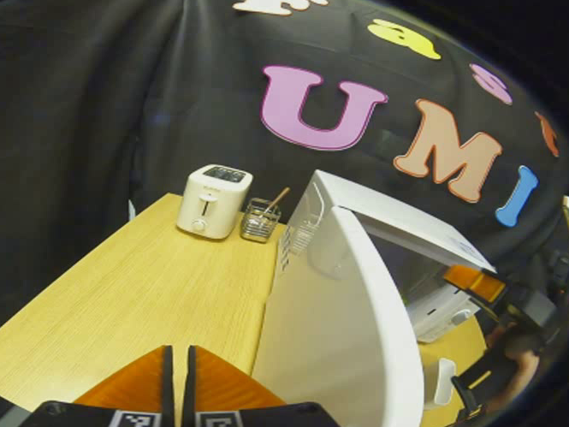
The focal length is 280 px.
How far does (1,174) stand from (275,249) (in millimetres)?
615

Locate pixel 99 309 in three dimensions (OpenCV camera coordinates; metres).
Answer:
(-0.246, 0.149, 0.288)

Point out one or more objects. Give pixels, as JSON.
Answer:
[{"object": "open microwave door", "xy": [356, 341]}]

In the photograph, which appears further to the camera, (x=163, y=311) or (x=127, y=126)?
(x=127, y=126)

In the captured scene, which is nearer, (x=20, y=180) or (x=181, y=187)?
(x=20, y=180)

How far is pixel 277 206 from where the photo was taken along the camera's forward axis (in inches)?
30.90

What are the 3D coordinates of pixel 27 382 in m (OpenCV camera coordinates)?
(-0.257, 0.207, 0.137)

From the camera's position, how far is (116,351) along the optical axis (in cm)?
24.4

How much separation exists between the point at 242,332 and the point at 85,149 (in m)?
0.533

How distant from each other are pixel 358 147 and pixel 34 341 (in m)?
0.799

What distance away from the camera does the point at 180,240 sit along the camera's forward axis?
54.4 centimetres

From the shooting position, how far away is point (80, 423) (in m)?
0.037

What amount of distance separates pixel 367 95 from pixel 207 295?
655 mm

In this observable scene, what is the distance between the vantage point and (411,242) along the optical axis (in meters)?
0.353

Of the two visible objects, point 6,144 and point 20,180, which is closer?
point 6,144

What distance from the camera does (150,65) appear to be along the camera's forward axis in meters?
0.552

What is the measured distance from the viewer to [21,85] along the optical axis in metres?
0.239

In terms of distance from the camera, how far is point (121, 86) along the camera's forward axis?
0.499 m
